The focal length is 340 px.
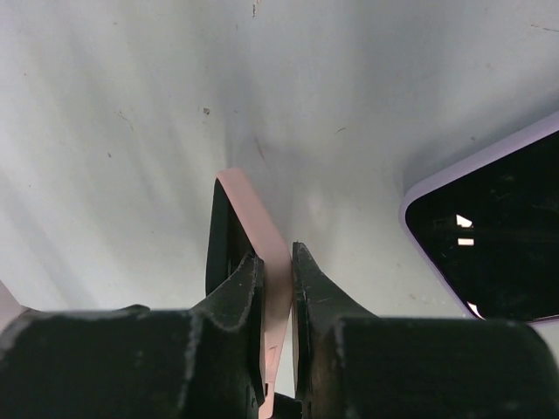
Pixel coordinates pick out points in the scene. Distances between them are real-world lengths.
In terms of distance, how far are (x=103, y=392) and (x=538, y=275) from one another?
151 millimetres

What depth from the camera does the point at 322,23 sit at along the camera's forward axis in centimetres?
13.1

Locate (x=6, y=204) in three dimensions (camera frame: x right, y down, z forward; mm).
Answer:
(-311, -8, 379)

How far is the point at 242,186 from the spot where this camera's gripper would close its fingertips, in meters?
0.033

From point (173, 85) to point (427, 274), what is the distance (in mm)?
163

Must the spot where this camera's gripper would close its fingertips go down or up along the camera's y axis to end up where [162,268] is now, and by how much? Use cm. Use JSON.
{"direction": "down", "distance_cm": 3.1}

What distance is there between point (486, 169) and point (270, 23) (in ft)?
0.335

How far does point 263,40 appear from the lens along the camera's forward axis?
0.146 metres

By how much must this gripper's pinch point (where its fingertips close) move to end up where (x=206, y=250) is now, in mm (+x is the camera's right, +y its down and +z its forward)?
(-53, 10, 93)

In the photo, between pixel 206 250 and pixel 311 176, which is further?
pixel 206 250

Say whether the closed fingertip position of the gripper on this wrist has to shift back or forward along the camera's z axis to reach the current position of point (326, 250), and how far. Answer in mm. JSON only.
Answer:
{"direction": "forward", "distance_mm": 40}

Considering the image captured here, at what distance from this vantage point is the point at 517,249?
128mm

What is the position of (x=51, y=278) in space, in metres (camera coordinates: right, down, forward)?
(-0.300, 0.087, 0.435)

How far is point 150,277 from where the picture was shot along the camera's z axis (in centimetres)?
30.3

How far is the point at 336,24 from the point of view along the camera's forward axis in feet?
0.424

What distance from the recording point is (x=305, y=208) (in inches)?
7.13

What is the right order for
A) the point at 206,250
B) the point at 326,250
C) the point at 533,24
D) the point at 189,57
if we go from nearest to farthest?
the point at 533,24 < the point at 189,57 < the point at 326,250 < the point at 206,250

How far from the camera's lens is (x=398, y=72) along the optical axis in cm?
12.8

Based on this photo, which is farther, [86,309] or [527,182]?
[86,309]

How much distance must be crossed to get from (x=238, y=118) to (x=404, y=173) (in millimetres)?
85

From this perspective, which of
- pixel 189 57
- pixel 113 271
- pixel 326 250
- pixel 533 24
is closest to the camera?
pixel 533 24

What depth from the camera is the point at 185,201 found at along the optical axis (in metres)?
0.226

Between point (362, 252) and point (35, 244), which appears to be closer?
point (362, 252)

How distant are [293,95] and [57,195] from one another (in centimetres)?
26.7

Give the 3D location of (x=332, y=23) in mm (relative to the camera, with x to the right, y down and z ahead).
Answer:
(19, -72, 130)

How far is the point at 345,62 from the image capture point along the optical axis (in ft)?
0.442

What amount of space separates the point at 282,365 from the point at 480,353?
264mm
